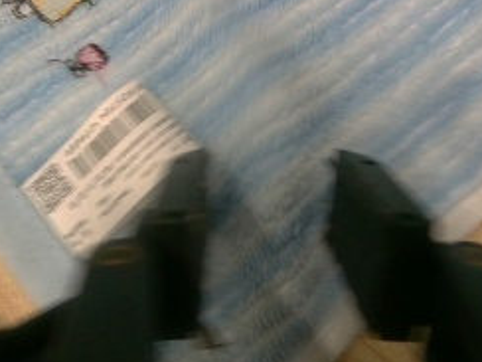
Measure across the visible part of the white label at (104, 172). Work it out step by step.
True span ≈ 4.3 cm
Endpoints: (51, 226), (166, 111)
Span in the image = √((166 - 51)² + (226 - 111)²) = 163 px
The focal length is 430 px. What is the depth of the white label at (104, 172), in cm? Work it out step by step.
Distance = focal length · true span / span in the image = 430 · 4.3 / 163 = 11.3 cm
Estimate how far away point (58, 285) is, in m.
0.11
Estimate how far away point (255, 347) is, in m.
0.11
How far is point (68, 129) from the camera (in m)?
0.12
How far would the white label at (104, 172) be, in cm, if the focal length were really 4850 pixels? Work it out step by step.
Distance = focal length · true span / span in the image = 4850 · 4.3 / 163 = 127.9 cm
